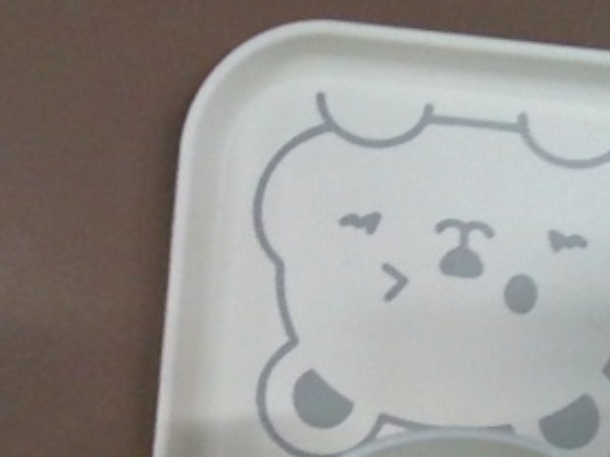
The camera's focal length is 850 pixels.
Would pixel x=90, y=110 be more than 0.5 m from the camera in this shot? Reply YES or NO. Answer: NO.
distance from camera to pixel x=191, y=368? [metres] Answer: 0.204 m.
how about pixel x=221, y=64, is it farther than 0.5 m from the camera
Reply YES or NO. Answer: NO.
Please report the distance between the lens and pixel x=261, y=405. [metres] Answer: 0.205 m.
